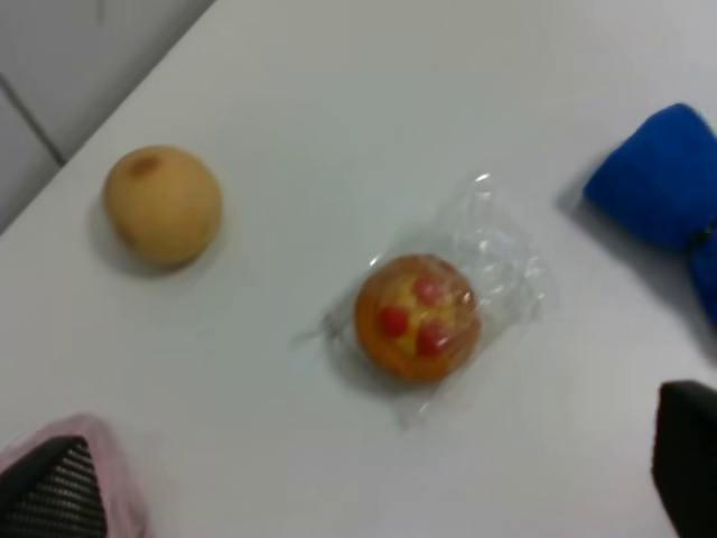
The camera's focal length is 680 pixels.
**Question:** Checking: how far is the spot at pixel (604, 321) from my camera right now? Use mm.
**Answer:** It's 439 millimetres away.

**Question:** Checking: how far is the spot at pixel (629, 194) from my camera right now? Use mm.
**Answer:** It's 443 millimetres away.

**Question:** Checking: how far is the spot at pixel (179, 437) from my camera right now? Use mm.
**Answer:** It's 401 millimetres away.

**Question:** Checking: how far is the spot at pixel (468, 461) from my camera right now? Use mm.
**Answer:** It's 400 millimetres away.

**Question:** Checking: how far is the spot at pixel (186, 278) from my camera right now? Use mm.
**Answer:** It's 441 millimetres away.

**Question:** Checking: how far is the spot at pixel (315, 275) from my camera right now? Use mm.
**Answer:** It's 443 millimetres away.

